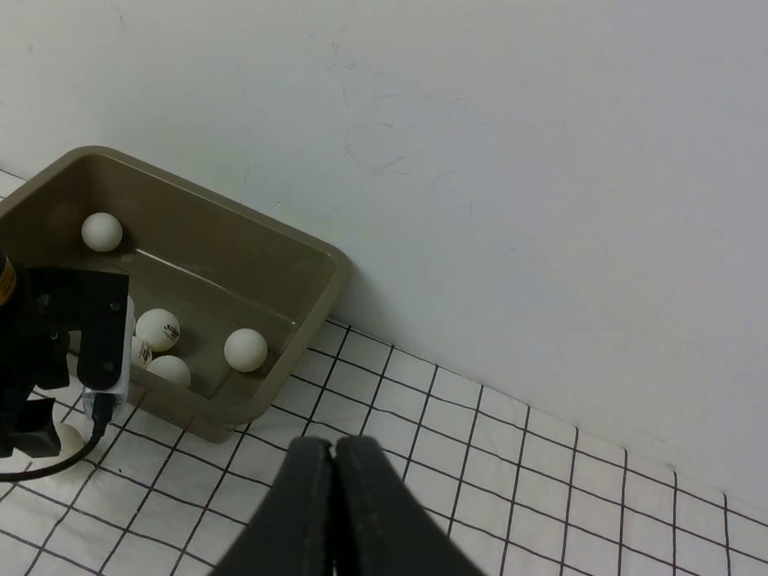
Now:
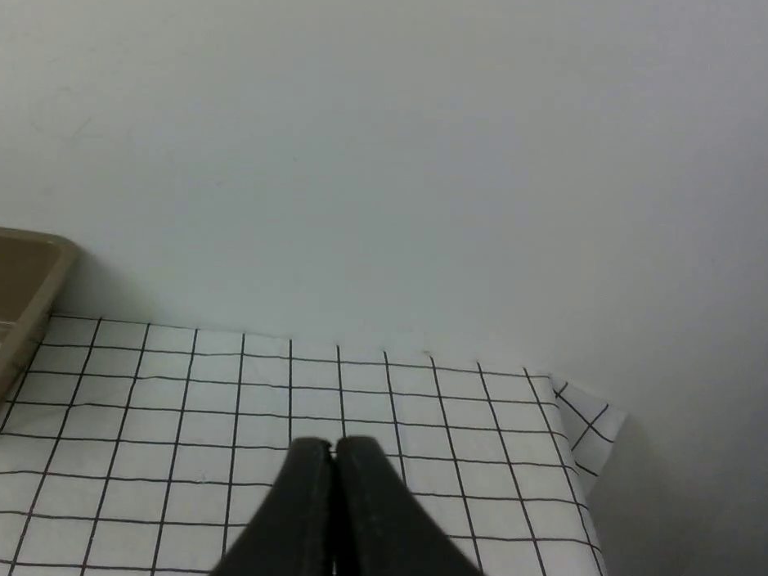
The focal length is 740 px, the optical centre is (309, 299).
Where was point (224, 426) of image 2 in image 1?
[446, 491]
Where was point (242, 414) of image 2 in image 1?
[465, 483]
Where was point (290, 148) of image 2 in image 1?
[610, 246]
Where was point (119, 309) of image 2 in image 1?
[368, 323]
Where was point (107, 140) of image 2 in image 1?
[418, 183]
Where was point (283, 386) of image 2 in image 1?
[512, 462]
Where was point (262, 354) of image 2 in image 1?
[497, 416]
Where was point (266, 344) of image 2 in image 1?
[503, 405]
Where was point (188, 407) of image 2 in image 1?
[415, 457]
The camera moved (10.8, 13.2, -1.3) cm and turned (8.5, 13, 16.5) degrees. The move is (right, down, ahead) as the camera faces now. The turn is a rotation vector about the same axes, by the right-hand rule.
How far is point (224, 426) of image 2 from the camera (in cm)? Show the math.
Match in image 1: (446, 491)
Lens distortion: small
With the camera's turn undone = (446, 491) rotated by (-8.5, -13, -16.5) degrees = (347, 582)
Disparity in y = 582 - 426 = 156 px
Pixels from centre = 582 - 299 = 283 px
Depth = (focal length · move down - pixels from centre · move ahead) / disparity = (740 · 13.2 - 283 · (-1.3)) / 156 = (9768 - (-367.9)) / 156 = 10135.9 / 156 = 65.0 cm
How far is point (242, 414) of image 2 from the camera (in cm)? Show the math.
Match in image 1: (465, 483)
Lens distortion: small
With the camera's turn undone = (465, 483) rotated by (-8.5, -13, -16.5) degrees = (362, 567)
Disparity in y = 567 - 414 = 153 px
Pixels from centre = 567 - 299 = 268 px
Depth = (focal length · move down - pixels from centre · move ahead) / disparity = (740 · 13.2 - 268 · (-1.3)) / 153 = (9768 - (-348.4)) / 153 = 10116.4 / 153 = 66.1 cm
